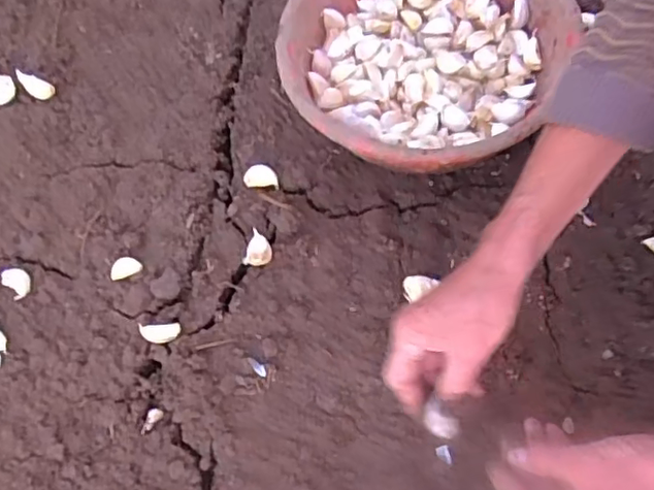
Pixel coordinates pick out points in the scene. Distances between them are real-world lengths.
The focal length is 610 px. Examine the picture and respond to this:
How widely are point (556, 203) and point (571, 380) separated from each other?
21.0cm

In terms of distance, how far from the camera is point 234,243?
604mm

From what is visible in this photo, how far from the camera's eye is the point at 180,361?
21.33 inches

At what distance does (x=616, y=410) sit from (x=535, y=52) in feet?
1.204

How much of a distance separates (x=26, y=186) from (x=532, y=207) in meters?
0.504

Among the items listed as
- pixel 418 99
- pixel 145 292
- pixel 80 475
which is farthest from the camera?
pixel 418 99

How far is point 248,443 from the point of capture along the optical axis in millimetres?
514

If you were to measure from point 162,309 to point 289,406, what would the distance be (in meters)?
0.149

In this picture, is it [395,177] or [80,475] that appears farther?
[395,177]

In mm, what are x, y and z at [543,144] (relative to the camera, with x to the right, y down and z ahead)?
(145, -67, 404)

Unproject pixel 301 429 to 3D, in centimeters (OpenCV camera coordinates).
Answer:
(-2.2, 16.1, 52.3)

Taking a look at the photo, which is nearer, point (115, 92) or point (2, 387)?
point (2, 387)

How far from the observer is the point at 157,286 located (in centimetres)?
57.1

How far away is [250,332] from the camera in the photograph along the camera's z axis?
56.3 centimetres

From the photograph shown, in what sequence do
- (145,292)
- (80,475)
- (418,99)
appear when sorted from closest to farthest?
(80,475)
(145,292)
(418,99)

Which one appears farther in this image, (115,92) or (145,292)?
(115,92)

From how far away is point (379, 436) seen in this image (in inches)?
20.55

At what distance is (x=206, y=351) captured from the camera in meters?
0.549

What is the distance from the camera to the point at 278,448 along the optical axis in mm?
514

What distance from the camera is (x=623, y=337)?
1.787 ft

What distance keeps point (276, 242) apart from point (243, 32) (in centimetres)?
27.7

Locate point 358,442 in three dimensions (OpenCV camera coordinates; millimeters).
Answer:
(28, 171, 519)

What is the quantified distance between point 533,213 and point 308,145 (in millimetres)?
307
